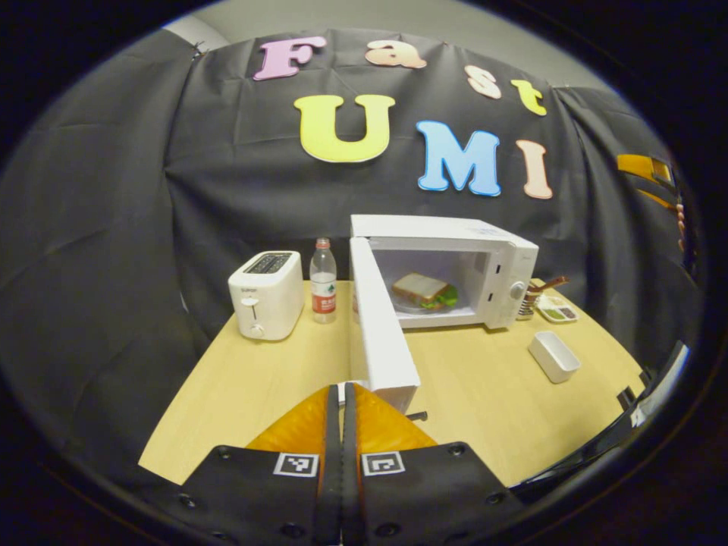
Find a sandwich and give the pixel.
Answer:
[422,291]

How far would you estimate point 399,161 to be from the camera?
762 millimetres

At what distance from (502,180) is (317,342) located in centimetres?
95.1

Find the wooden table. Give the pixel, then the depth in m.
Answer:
[249,379], 0.388 m

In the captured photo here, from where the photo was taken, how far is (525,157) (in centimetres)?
76.9

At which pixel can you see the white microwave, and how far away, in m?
(454, 228), 0.560 m

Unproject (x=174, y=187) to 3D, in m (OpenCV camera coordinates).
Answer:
(-0.658, -0.352, 0.609)

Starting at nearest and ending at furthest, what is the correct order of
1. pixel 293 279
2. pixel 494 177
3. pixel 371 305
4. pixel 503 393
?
pixel 371 305
pixel 503 393
pixel 293 279
pixel 494 177

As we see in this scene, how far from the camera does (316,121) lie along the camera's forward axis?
2.148 feet

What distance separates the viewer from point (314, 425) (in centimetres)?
8.9

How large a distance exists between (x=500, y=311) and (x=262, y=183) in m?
0.815

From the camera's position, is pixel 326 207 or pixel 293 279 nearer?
pixel 293 279

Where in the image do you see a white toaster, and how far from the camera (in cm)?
(264, 303), 46.9 cm

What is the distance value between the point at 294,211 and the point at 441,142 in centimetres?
60.6

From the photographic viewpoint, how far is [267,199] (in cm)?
70.2

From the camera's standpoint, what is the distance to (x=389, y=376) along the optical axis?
0.138 metres

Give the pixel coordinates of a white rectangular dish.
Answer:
(553, 355)

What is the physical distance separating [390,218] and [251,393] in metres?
0.596

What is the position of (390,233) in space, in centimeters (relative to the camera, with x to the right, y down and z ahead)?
(5.3, -8.9, 48.1)

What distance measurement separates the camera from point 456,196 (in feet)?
2.709

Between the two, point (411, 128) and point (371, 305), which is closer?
point (371, 305)

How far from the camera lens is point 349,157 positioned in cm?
71.8

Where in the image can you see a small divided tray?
(557, 309)
